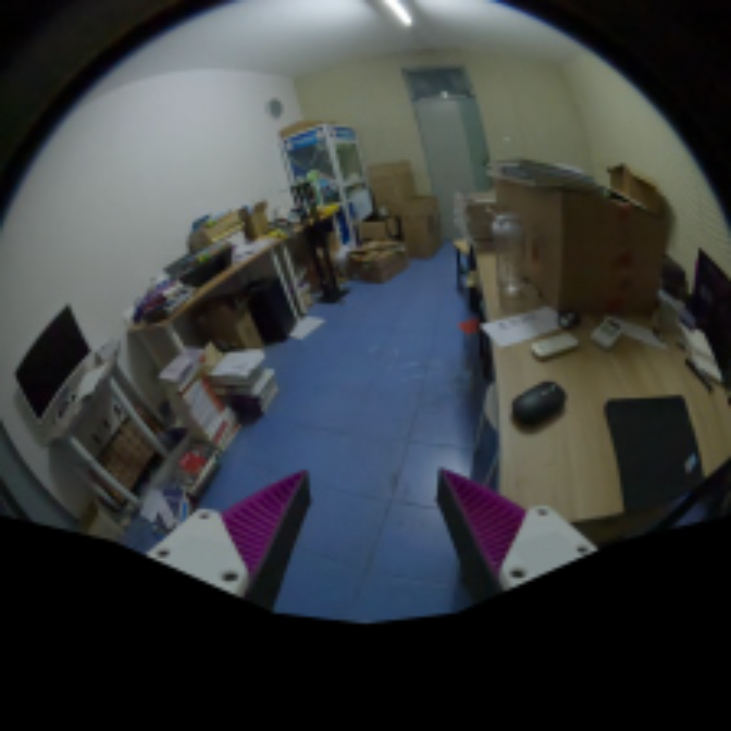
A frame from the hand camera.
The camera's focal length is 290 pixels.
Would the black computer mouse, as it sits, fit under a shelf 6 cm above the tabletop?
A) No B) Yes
B) Yes
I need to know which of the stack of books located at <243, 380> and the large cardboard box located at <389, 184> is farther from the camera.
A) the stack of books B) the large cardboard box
B) the large cardboard box
